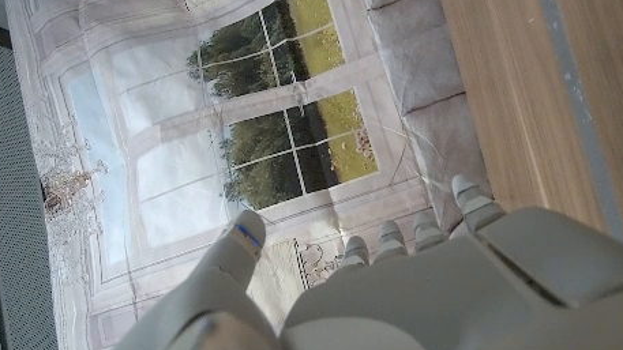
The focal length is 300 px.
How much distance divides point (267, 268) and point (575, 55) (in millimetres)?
438

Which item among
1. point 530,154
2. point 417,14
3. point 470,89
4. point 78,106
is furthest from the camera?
point 78,106

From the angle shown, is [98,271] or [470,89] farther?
[98,271]

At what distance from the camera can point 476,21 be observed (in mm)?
367

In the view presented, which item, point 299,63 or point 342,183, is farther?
point 299,63

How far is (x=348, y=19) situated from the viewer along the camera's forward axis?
0.538m

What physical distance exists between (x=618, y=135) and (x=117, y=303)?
70.8 cm

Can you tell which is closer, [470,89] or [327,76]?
[470,89]

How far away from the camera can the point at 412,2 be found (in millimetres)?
512

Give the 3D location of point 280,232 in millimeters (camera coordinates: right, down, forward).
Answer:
(-47, 84, 487)

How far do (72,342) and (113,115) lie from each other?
0.397 metres

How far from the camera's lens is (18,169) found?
3.927 ft

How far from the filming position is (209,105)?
550mm

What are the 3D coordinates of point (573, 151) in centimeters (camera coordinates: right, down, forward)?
(21.6, -1.8, 22.8)

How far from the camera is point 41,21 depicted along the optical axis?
69.0 cm

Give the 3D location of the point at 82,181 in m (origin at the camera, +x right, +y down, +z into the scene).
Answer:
(-0.444, 0.013, 0.650)

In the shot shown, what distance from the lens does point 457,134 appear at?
1.528 ft

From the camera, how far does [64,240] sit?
0.666 m

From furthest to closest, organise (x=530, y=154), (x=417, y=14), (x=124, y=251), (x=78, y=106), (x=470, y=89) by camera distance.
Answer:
1. (x=78, y=106)
2. (x=124, y=251)
3. (x=417, y=14)
4. (x=470, y=89)
5. (x=530, y=154)

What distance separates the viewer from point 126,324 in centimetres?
56.4

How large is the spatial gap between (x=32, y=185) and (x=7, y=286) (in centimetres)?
31.7

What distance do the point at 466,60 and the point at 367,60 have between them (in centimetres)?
16.2

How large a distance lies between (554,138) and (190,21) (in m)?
0.628
